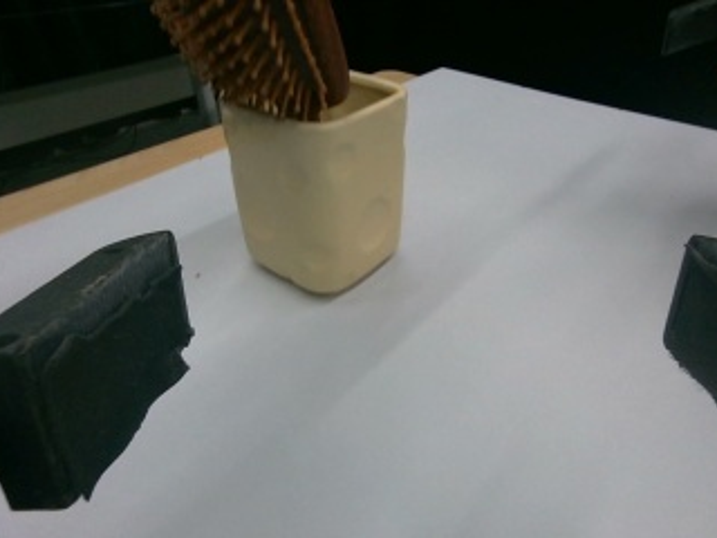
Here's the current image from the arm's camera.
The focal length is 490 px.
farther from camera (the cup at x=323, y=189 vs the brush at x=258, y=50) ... the cup
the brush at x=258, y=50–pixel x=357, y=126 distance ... 57mm
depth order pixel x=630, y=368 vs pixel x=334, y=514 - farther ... pixel x=630, y=368
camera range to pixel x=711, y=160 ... 452mm
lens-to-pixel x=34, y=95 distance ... 1435mm
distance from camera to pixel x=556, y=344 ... 263mm
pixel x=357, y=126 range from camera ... 239mm
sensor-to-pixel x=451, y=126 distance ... 520mm
